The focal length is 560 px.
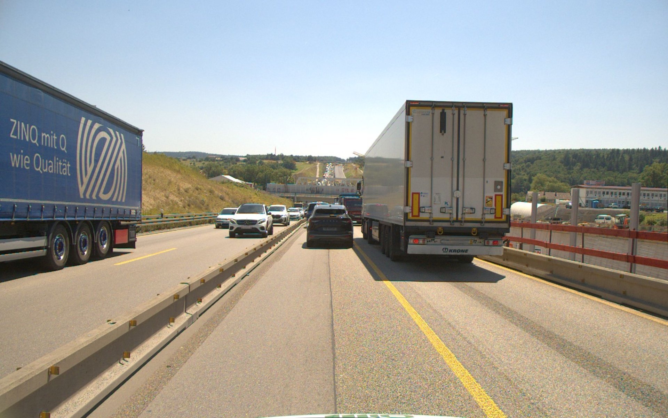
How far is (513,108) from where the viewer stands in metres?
13.2

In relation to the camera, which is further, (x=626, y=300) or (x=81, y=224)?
(x=81, y=224)

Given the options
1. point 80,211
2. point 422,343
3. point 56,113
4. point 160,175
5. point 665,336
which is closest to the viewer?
point 422,343

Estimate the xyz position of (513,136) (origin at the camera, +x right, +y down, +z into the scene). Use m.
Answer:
(4.09, -1.54, 13.25)

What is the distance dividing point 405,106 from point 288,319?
761 cm

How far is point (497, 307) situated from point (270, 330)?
12.4ft

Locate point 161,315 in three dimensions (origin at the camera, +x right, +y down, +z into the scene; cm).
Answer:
(-195, 115, 616)

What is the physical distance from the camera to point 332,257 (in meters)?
17.2

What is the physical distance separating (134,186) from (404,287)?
10.6 meters

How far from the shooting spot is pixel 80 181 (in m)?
13.8

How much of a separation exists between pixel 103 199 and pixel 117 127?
2.27 m

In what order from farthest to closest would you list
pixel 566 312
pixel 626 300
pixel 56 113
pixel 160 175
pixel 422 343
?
pixel 160 175, pixel 56 113, pixel 626 300, pixel 566 312, pixel 422 343

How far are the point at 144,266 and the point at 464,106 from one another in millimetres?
8671

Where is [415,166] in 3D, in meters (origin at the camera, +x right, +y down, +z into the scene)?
(1.77, -0.88, 13.15)

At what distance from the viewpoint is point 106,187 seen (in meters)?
15.5

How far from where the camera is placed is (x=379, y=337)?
21.7 ft

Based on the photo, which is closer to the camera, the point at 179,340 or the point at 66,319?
the point at 179,340

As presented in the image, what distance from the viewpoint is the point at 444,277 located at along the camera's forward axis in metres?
12.6

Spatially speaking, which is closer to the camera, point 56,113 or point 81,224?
point 56,113

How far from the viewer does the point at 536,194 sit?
3042 centimetres

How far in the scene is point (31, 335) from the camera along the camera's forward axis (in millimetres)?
6514

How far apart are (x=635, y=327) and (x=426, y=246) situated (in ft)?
19.8

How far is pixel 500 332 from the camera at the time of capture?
711 centimetres
